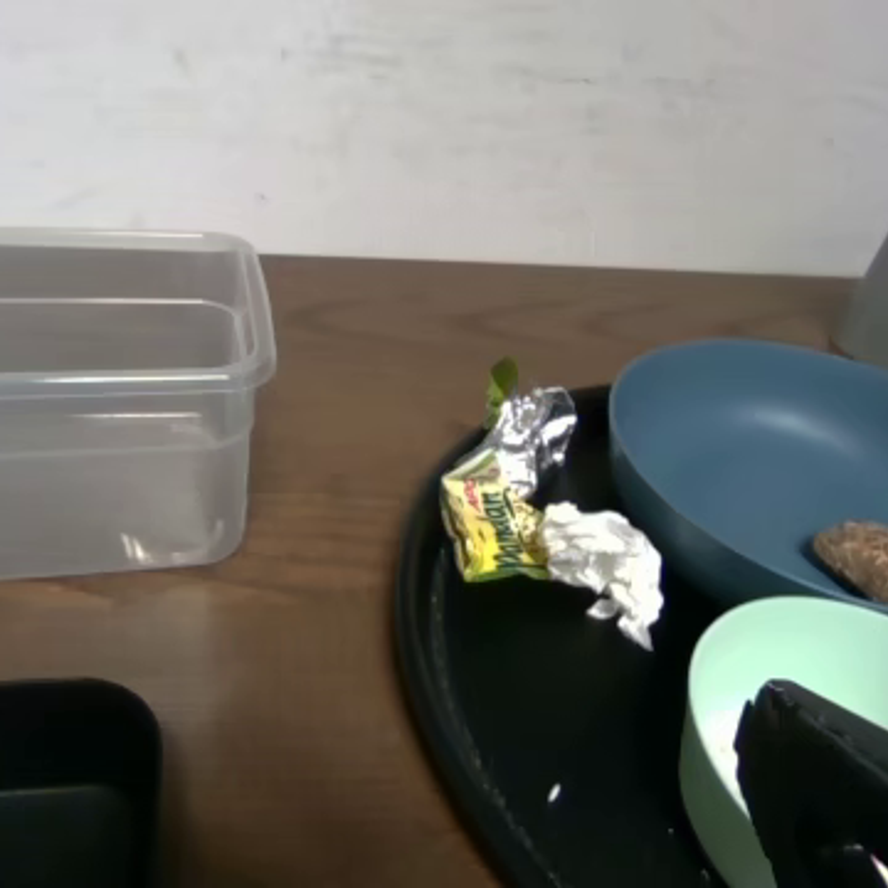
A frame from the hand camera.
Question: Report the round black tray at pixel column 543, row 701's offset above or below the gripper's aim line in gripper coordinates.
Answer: Down by 14.0 cm

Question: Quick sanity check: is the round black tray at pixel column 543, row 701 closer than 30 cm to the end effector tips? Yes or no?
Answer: Yes

